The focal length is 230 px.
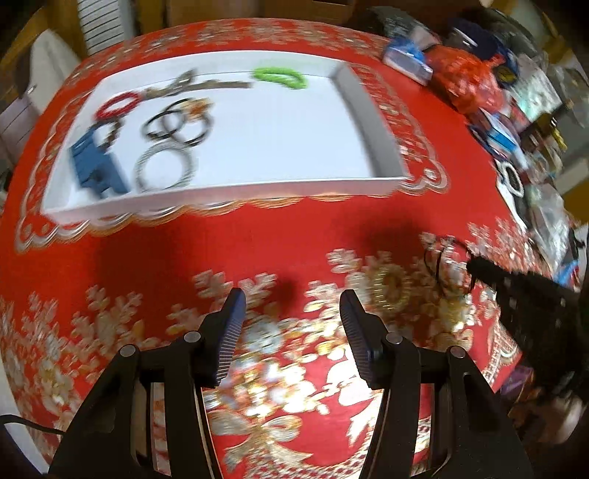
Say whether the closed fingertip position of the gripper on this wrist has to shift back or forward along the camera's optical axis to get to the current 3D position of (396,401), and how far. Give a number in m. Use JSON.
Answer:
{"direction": "back", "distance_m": 0.084}

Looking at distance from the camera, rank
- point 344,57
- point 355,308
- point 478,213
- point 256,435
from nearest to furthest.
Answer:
point 355,308
point 256,435
point 478,213
point 344,57

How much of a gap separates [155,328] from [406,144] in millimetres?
324

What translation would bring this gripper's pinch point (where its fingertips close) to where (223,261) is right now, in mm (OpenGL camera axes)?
(-49, 20, -28)

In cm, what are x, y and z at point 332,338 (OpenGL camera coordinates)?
(3.0, -7.1, -15.5)

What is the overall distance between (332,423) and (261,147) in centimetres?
24.3

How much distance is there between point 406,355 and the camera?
65mm

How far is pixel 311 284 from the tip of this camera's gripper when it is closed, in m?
0.04

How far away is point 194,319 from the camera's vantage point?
14.1 cm

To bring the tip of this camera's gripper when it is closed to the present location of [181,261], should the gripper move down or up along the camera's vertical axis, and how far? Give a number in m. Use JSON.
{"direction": "up", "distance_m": 0.020}

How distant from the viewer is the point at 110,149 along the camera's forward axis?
16.4cm

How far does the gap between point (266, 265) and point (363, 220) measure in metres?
0.09

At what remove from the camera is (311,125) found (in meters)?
0.22

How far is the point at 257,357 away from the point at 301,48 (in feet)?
1.46

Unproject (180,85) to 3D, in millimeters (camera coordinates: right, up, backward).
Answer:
(-128, 179, -193)

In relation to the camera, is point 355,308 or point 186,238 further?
point 186,238

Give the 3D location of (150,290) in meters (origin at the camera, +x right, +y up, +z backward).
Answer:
(-0.104, -0.036, -0.140)

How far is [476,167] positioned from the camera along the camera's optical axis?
0.28 metres

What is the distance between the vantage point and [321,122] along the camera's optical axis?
220 millimetres

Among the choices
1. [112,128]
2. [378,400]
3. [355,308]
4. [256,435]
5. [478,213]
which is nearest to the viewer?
[355,308]

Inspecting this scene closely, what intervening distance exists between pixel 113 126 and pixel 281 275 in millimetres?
246

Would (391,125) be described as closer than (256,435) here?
No

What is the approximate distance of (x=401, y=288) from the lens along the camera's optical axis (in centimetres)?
17.8

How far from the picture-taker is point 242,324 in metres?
0.15

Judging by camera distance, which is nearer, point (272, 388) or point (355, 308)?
point (355, 308)

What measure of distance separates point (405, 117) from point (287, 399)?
0.37 meters

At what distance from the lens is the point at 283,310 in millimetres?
156
